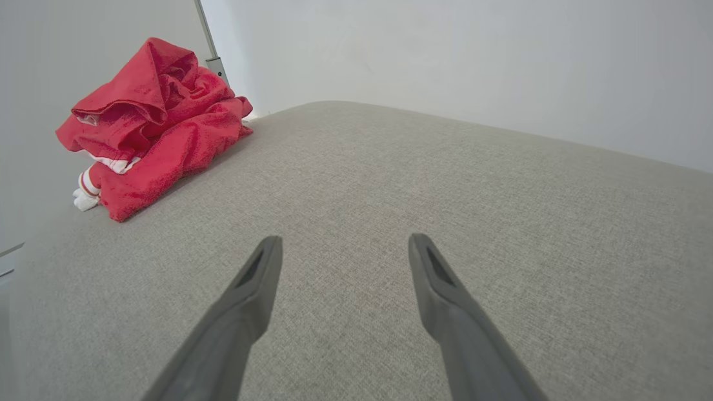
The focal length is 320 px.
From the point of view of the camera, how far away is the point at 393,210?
0.763 ft

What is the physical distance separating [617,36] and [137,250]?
58.9 cm

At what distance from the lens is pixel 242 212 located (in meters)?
0.265

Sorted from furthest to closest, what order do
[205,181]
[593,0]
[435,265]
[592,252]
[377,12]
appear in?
[377,12] → [593,0] → [205,181] → [592,252] → [435,265]

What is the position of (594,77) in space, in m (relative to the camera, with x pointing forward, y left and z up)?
(0.441, -0.325, 0.168)

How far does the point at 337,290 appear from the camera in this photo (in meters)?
0.180

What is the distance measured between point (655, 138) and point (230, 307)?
55.5 centimetres

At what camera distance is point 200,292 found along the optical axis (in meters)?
0.202

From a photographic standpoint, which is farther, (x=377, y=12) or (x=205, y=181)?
(x=377, y=12)

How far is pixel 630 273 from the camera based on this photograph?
0.157 metres

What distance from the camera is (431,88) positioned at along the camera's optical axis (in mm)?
629

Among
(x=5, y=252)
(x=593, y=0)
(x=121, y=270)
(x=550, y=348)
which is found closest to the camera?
(x=550, y=348)

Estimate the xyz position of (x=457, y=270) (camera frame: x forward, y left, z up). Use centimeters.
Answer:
(17.5, -5.7, -3.9)

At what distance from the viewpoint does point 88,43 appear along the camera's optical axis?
2.598 ft

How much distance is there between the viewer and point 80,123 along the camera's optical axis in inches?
14.07

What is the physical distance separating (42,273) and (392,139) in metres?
0.354

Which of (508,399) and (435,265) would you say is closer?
(508,399)

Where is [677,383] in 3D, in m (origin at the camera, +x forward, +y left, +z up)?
(0.110, -0.127, -0.071)

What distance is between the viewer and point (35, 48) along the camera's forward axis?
2.374 ft

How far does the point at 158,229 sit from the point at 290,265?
147 mm

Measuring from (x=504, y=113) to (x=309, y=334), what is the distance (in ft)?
1.719

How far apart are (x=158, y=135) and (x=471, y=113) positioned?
49.5 cm
